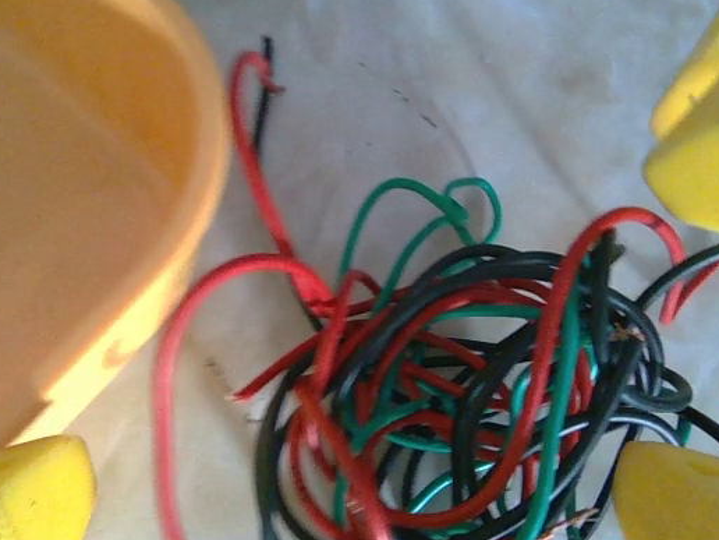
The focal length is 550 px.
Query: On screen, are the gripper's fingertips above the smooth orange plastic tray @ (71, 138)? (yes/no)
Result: No
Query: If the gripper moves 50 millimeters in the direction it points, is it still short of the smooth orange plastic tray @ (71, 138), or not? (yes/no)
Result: Yes
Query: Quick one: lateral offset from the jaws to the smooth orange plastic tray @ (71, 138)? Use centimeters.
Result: 8.8 centimeters to the left
